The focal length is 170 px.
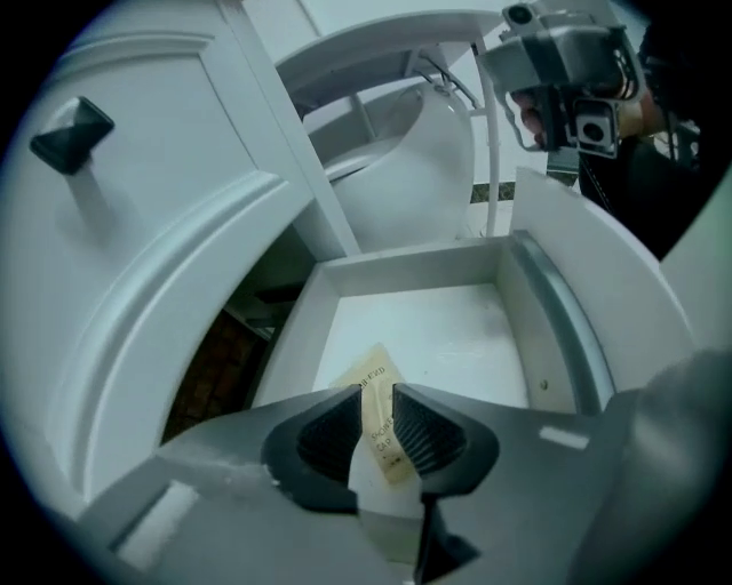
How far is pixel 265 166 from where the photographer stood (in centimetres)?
10.1

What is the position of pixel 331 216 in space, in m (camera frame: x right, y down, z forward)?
(-0.047, -0.096, 0.200)

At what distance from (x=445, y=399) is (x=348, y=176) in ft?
1.758

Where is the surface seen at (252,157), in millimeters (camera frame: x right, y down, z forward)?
(-83, -98, 89)

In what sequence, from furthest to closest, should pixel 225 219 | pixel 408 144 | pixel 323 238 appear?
pixel 408 144 → pixel 323 238 → pixel 225 219

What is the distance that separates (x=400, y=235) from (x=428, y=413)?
1.929ft

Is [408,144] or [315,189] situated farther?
[408,144]

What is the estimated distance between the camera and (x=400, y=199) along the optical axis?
48.7 centimetres

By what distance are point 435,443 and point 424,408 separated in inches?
0.75

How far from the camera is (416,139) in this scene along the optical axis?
369 mm

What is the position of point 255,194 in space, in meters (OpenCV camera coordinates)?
(-0.075, -0.067, 0.094)

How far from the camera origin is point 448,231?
606mm

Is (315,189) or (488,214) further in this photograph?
(488,214)

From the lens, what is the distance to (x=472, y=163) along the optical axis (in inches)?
17.33

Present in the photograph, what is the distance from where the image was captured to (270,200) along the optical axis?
10.7 cm

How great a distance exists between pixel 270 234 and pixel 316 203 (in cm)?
8.8

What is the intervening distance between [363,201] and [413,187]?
15.8 centimetres

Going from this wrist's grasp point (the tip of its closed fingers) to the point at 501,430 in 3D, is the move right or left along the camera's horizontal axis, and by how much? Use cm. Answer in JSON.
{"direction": "right", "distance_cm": 3.9}

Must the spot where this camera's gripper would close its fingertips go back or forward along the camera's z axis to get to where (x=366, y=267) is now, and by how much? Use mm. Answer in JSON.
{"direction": "forward", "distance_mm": 105}

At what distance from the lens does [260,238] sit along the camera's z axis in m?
0.103

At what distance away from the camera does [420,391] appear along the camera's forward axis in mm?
85

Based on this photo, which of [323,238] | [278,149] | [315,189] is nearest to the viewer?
[278,149]

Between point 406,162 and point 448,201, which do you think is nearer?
point 406,162

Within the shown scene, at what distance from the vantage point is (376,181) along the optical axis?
44.3 cm

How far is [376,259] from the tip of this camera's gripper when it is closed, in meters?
0.134

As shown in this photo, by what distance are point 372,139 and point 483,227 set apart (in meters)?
0.697

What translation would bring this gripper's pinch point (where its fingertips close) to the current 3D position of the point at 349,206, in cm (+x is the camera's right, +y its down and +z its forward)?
(-6.8, -32.5, 38.4)
